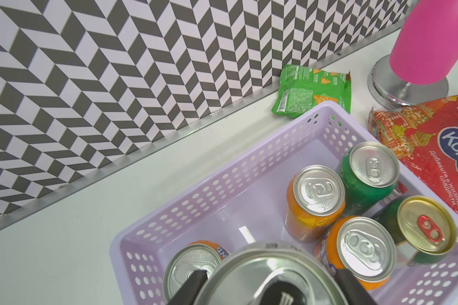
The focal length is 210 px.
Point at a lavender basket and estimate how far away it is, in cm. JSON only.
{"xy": [229, 210], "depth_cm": 33.7}
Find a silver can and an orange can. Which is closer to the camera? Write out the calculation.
Silver can: pixel (197, 257), depth ~ 20.0 cm
Orange can: pixel (316, 189), depth ~ 23.2 cm
Depths: 20.0 < 23.2
Answer: silver can
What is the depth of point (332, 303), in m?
0.073
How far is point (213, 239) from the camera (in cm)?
31.7
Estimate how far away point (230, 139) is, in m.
0.400
